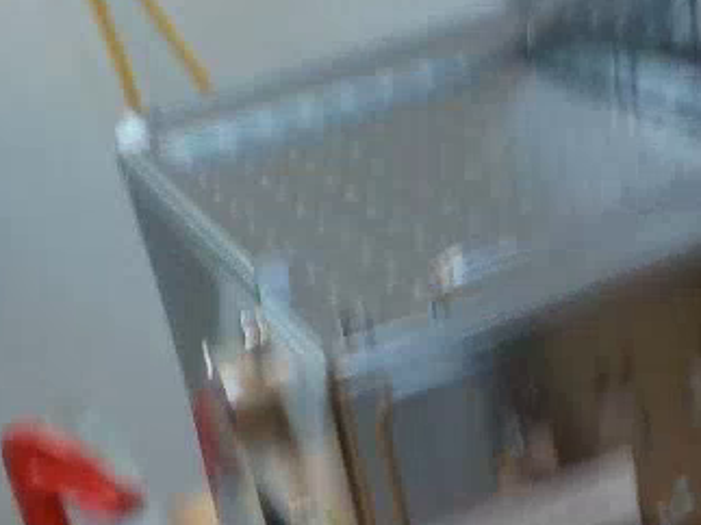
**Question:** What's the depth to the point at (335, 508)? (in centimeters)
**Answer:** 37

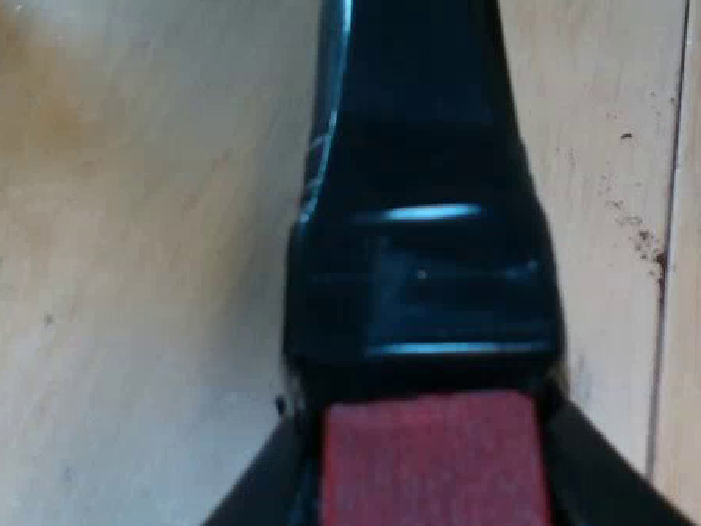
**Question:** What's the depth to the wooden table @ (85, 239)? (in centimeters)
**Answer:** 30

